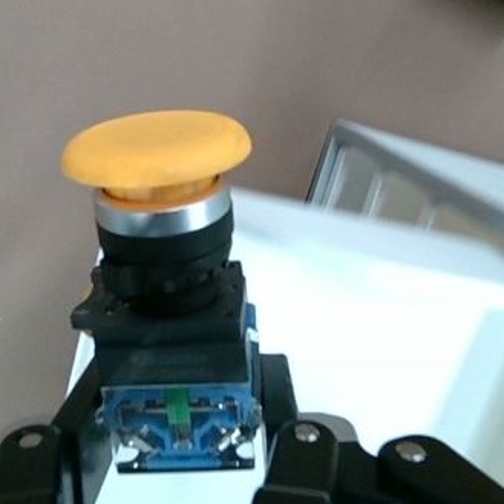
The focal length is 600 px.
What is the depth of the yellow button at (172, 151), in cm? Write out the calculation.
Actual size ≈ 4.0 cm
Edge pixels: (63, 166), (249, 141)
Size in pixels = sqrt((249 - 63)^2 + (166 - 141)^2) = 188 px
Depth = focal length * actual size / size in pixels = 600 * 4.0 / 188 = 12.8 cm
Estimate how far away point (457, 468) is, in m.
0.103
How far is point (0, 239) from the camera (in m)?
0.439
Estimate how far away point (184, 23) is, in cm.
41.3
